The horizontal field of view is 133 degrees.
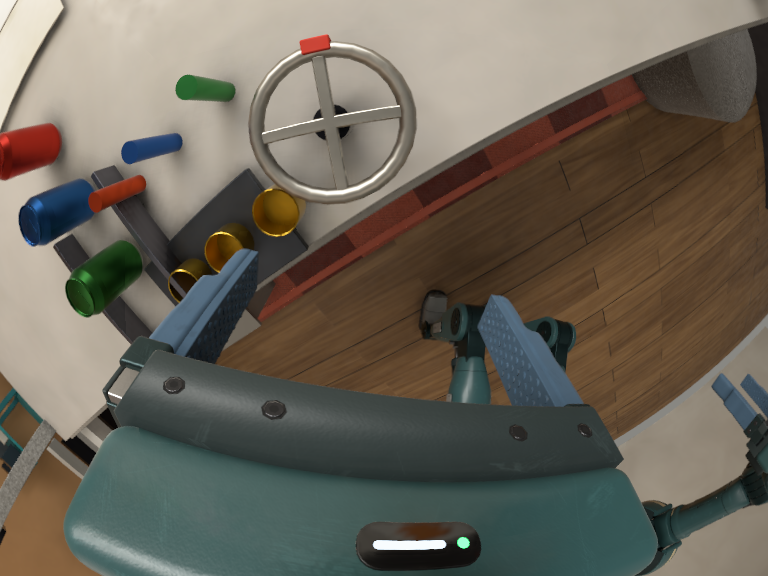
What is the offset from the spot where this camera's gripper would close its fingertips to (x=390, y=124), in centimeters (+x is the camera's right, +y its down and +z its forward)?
(1.1, -17.7, 17.2)

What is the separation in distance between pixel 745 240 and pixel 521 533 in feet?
8.571

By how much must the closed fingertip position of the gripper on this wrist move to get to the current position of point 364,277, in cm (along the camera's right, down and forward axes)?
(-7.0, -4.2, 109.7)

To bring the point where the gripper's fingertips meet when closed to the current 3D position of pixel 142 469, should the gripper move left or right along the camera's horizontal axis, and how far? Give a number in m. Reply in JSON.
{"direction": "left", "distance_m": 0.033}

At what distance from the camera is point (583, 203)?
44.07 inches

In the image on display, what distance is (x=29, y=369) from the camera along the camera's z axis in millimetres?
508

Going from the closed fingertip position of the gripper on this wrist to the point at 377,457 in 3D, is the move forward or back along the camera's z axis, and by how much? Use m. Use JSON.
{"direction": "back", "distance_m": 0.101}

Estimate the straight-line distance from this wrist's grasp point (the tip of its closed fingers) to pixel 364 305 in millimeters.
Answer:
1161

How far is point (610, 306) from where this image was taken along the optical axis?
4.472 feet

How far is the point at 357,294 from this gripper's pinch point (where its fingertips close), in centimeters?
113.6

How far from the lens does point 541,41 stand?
0.273m

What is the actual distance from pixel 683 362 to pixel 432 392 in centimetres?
192.1

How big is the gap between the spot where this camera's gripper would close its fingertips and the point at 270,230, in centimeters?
22.9

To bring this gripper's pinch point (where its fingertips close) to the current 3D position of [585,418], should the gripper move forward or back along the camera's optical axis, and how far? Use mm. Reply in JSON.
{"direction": "back", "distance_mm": 84}

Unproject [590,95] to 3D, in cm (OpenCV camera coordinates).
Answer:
(75.5, -70.4, 89.8)

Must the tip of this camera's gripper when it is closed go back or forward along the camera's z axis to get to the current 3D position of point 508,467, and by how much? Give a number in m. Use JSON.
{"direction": "back", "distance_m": 0.099}

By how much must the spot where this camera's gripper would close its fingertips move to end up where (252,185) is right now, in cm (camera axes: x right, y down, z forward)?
(-14.3, -11.6, 18.4)

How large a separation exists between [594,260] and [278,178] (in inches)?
55.10

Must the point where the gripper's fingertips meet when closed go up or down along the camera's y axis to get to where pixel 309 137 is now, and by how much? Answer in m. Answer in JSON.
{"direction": "up", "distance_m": 0.166}

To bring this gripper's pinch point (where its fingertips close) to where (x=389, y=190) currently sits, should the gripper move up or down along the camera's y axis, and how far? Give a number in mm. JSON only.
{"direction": "up", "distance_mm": 112}
